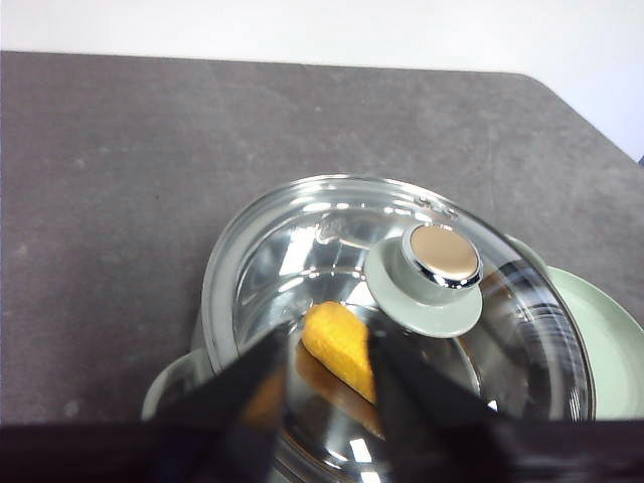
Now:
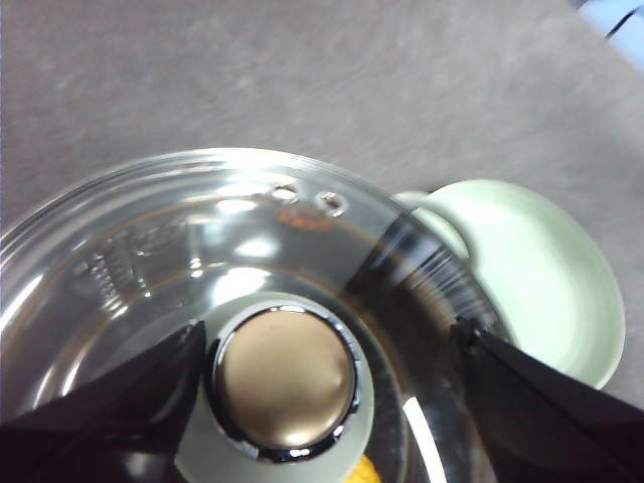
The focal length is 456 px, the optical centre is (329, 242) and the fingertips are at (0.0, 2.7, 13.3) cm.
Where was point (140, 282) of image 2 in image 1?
[311, 263]
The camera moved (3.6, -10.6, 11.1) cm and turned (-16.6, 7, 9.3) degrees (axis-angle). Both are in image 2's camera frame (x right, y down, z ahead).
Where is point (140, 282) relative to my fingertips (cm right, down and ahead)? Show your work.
In image 1: (311, 263)
Lens distortion: small
Corrected for the turn = (311, 263) rotated by (16.6, -7, -9.3) degrees = (246, 136)
Shift in y = 136 - 282 = -146 px
Pixels from centre = 136 - 242 = -106 px
Depth = (focal length * move down - pixels from centre * move ahead) / shift = (456 * (-10.6) - (-106) * 11.1) / (-146) = (-4833.6 - (-1176.6)) / (-146) = -3657 / (-146) = 25.0 cm
Right of the camera = (x - centre x) * depth / focal length = (140 - 329) * 25.0 / 456 = -10.4 cm
Down from the camera = (y - centre y) * depth / focal length = (282 - 242) * 25.0 / 456 = 2.2 cm
Offset = (right, down, depth) - fingertips = (-10.4, 2.2, 25.0) - (0.0, 2.7, 13.3) = (-10.4, -0.5, 11.7) cm
If I closed now, would that point be between the fingertips? no
